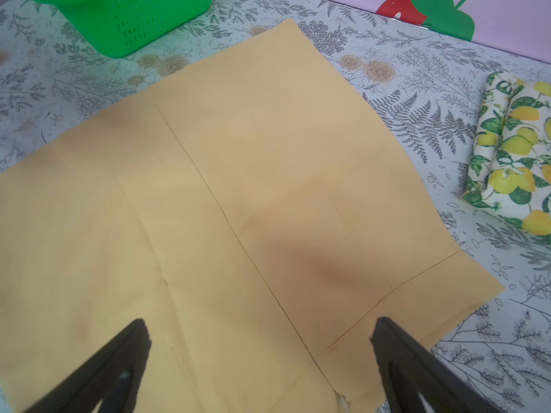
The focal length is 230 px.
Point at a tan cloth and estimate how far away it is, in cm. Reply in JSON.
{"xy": [229, 211], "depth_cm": 25.1}
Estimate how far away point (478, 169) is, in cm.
24.4
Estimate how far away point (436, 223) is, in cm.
23.9
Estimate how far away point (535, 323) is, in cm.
20.2
